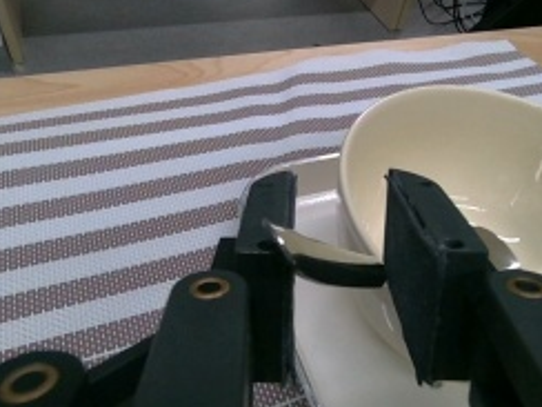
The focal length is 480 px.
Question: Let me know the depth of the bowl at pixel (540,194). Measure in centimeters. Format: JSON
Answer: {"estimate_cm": 20.1}

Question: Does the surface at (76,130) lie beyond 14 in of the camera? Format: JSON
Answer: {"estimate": false}

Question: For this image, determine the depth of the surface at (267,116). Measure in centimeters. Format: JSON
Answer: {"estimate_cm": 27.7}

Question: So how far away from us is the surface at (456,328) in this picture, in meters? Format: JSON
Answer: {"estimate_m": 0.077}

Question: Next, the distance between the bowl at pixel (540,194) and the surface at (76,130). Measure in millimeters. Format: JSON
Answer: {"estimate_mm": 227}

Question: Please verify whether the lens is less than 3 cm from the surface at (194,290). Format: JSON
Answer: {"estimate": false}

